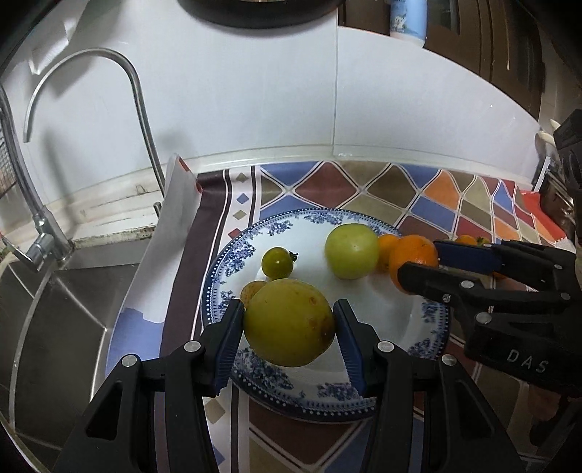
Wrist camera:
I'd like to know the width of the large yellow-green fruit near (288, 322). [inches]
1.8

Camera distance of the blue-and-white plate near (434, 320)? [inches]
6.1

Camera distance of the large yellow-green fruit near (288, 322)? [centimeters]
9.6

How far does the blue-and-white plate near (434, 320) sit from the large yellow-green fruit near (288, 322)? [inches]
5.5

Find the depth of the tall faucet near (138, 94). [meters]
0.141

